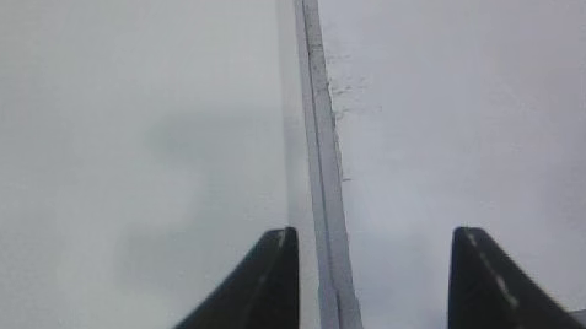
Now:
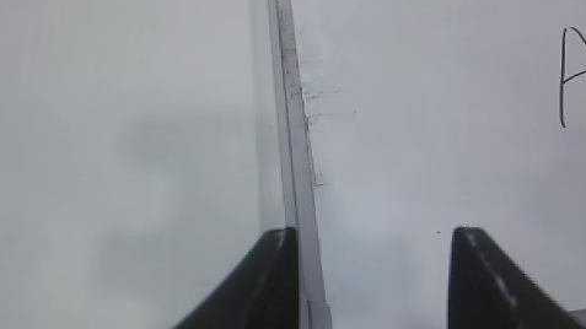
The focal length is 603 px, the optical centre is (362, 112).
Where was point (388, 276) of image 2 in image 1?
[417, 271]
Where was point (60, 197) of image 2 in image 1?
[94, 191]
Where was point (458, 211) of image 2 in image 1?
[487, 206]
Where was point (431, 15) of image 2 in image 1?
[458, 9]
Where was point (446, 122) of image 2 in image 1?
[473, 117]
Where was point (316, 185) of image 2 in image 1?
[344, 180]
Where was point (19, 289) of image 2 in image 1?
[55, 281]
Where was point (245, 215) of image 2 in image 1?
[273, 210]
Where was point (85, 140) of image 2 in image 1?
[117, 136]
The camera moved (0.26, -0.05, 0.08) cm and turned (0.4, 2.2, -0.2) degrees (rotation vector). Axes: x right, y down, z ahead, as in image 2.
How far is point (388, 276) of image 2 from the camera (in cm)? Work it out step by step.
Match in image 1: (417, 271)
Lens distortion: small
With the camera's turn undone = (417, 271) rotated by (-0.4, -2.2, 0.2) degrees = (393, 275)
Disparity in x = 393 − 388 = 5 px, too small to triangulate
Depth ≈ 32.6 cm
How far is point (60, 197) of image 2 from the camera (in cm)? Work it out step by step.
Match in image 1: (94, 191)
Lens distortion: small
With the camera's turn undone = (94, 191) rotated by (-0.4, -2.2, 0.2) degrees = (65, 196)
Disparity in x = 65 − 60 = 5 px, too small to triangulate
Depth ≈ 36.6 cm
